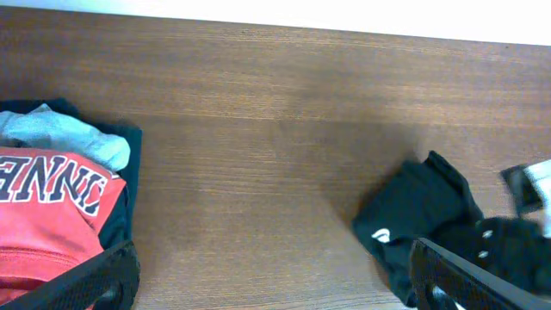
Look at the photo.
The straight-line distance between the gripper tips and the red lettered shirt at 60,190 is 23.4 cm.
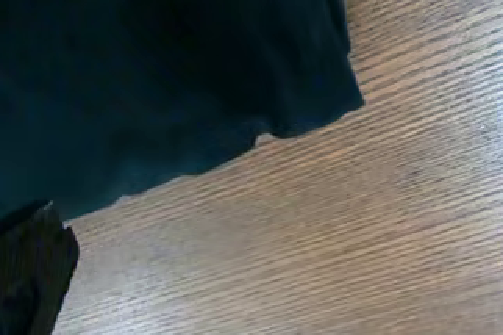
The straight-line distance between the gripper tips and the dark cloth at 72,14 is 9.1 cm.
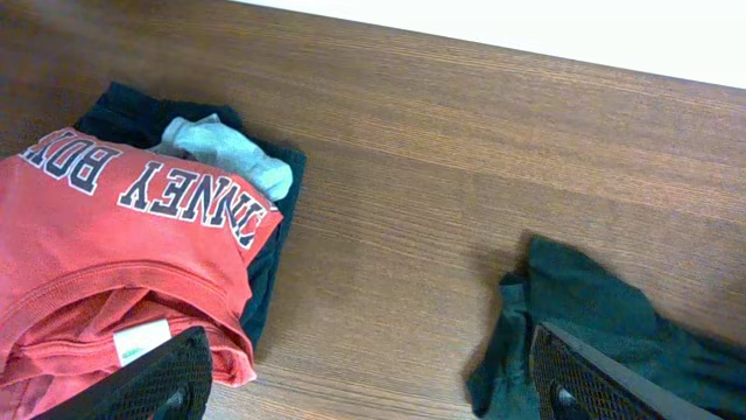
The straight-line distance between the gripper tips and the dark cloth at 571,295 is 33.9 cm.
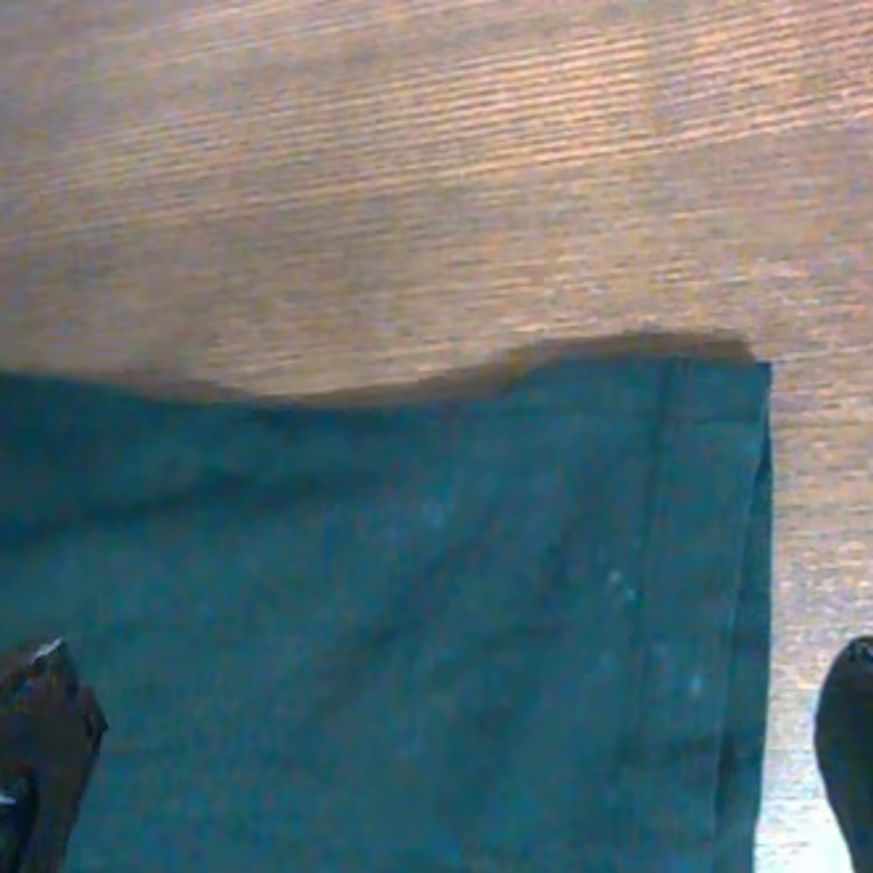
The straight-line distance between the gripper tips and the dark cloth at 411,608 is 13.2 cm.
